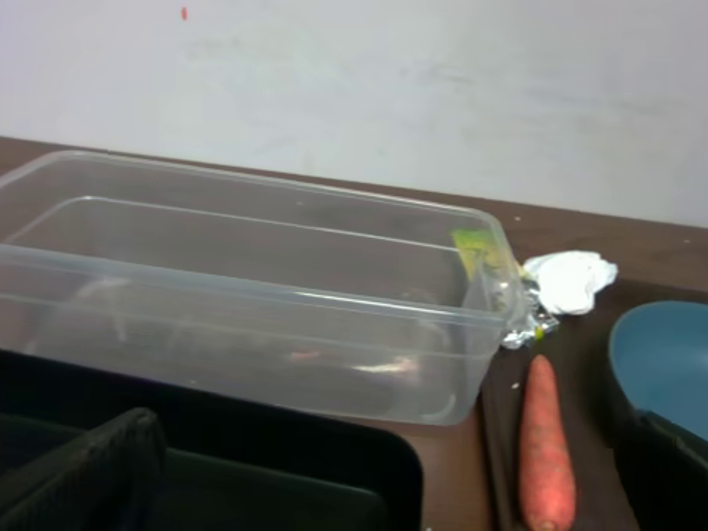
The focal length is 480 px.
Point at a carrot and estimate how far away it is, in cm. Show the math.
Position in the image: (546, 477)
Edge pixels: (521, 443), (565, 443)
Size in the image = 565 - 521 = 44 px
True size ≈ 2.5 cm
Depth = focal length · true size / size in the image = 480 · 2.5 / 44 = 27.3 cm
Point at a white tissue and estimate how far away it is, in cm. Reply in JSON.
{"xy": [573, 273], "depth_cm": 44.2}
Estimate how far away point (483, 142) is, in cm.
58.7
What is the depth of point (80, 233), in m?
0.36
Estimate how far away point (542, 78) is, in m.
0.55
